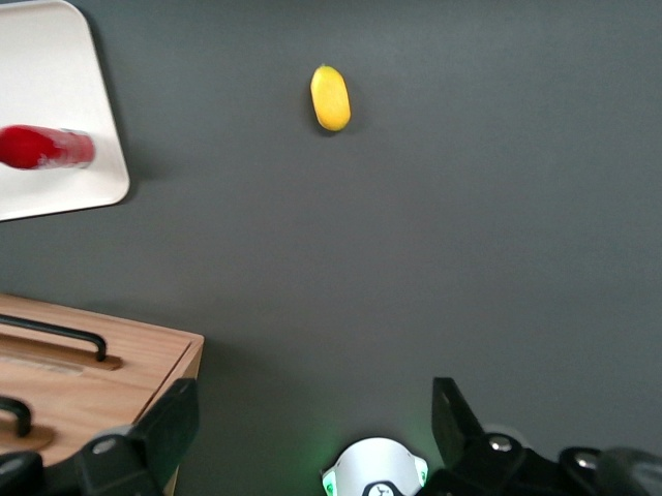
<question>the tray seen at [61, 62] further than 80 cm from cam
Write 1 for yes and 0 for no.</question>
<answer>0</answer>
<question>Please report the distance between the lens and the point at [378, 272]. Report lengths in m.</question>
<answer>Approximately 0.627 m.</answer>
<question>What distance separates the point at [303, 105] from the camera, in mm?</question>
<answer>Approximately 564 mm.</answer>
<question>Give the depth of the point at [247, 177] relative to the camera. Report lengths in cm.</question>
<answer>I'd estimate 58.0 cm.</answer>
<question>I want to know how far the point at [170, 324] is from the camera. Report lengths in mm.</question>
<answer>623 mm, roughly.</answer>
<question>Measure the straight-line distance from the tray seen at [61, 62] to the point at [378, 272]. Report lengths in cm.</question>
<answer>Straight line: 52.9 cm.</answer>
